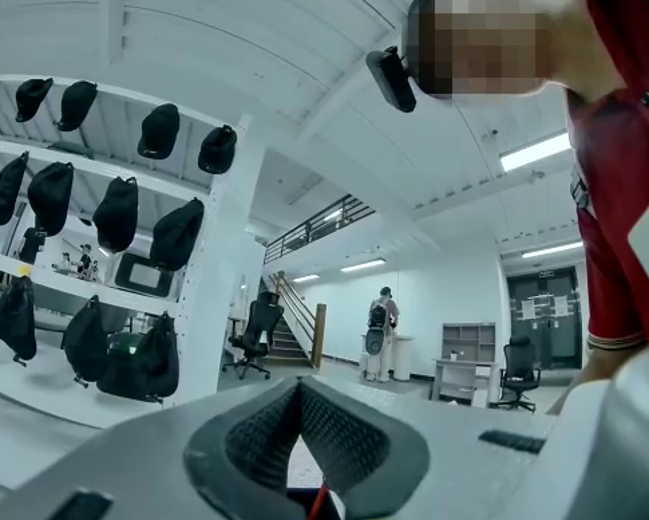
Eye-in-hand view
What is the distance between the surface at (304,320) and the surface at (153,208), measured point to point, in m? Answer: 4.07
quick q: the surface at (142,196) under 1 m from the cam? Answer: yes
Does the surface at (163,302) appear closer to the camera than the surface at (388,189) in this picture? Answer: yes
